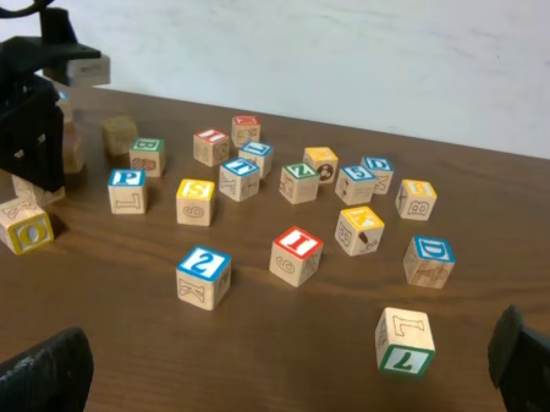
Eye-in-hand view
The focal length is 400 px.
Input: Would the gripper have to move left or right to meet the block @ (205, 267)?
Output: Going by the photo, left.
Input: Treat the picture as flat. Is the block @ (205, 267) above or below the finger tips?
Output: In the picture, the block @ (205, 267) is above the finger tips.
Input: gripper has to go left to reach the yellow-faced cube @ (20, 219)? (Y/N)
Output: Y.
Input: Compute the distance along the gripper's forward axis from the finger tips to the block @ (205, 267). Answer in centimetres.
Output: About 16.8 cm, forward only.
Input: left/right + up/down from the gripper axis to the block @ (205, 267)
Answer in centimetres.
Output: Move 5.8 cm left and 7.6 cm down.
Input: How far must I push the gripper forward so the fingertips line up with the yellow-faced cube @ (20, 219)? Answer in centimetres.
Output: Approximately 19.5 cm.
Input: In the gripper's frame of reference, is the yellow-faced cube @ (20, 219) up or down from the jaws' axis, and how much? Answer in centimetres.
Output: It's 5.2 cm down in the gripper's frame.
